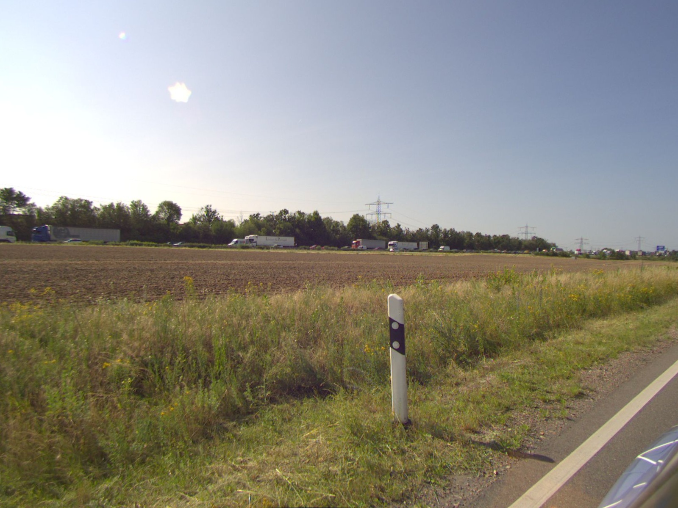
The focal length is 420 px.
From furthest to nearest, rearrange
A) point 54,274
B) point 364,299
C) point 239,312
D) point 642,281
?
1. point 642,281
2. point 54,274
3. point 364,299
4. point 239,312

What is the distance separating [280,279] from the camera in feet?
46.7

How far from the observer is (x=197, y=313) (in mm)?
6016

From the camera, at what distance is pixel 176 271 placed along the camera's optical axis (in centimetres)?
1544

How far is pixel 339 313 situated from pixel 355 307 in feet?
1.75

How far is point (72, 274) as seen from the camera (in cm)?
1303

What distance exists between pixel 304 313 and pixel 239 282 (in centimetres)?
635

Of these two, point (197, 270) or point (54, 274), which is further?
point (197, 270)

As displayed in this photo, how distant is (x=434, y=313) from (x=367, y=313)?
152cm

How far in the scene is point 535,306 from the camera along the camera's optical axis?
9.47 metres

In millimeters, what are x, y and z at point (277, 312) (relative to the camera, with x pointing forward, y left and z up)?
(6996, 1041, -933)

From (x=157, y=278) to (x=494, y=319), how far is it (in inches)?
380

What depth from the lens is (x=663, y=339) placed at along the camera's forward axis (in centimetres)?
775

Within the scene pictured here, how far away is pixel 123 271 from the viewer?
14418 mm

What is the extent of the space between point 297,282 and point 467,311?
654 cm

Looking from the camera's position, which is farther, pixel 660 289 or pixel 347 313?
pixel 660 289

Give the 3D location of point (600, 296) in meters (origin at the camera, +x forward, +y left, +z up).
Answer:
(12.00, -7.13, -1.10)

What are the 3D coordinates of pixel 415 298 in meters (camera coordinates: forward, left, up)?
(8.71, -1.54, -0.87)

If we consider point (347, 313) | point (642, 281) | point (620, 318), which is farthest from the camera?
point (642, 281)

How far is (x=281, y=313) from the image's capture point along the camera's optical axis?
6781mm

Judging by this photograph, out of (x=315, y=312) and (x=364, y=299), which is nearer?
(x=315, y=312)

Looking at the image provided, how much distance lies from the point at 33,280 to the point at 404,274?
45.7 ft

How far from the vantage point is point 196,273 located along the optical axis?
15.0 metres
